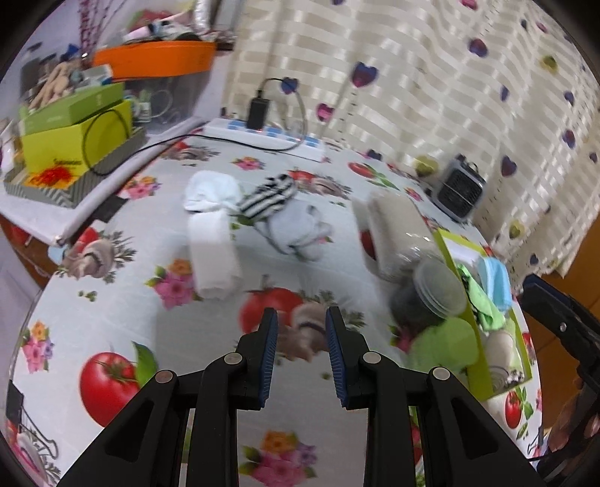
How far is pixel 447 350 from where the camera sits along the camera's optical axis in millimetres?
152

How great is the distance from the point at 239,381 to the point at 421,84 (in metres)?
0.610

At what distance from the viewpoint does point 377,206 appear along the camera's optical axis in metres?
0.288

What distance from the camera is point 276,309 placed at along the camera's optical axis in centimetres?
20.5

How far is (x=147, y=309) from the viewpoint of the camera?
16.6 cm

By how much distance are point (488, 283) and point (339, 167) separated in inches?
14.23

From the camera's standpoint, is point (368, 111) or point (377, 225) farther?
point (368, 111)

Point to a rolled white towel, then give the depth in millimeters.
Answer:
(213,247), 208 millimeters

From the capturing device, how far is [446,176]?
447 mm

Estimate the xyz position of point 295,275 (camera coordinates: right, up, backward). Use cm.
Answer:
(-0.4, -2.2, -23.6)

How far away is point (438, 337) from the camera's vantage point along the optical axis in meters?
0.168

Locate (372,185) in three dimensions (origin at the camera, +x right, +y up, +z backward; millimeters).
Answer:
(150, 142, -442)

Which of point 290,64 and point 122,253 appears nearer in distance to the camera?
point 122,253

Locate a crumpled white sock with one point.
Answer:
(303, 228)

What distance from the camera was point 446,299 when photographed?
7.43 inches

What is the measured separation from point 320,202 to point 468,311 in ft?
0.860

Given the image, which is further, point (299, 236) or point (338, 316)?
point (299, 236)

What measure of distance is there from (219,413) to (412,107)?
620mm

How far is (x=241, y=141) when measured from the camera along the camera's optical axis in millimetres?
411
